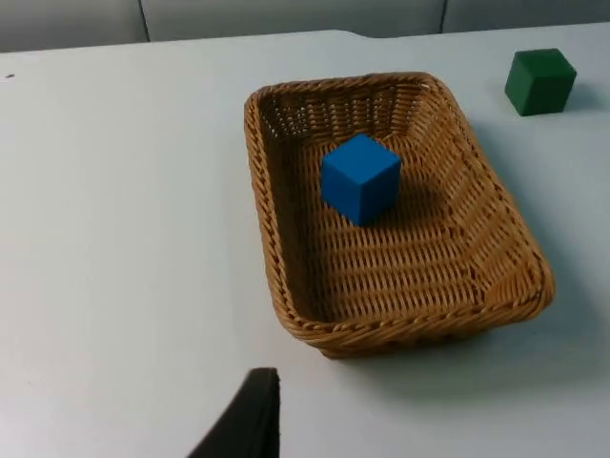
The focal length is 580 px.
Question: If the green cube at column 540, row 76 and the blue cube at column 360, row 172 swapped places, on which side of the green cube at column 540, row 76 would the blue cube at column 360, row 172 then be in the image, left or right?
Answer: Right

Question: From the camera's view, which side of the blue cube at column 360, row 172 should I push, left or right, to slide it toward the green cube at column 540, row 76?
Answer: Left

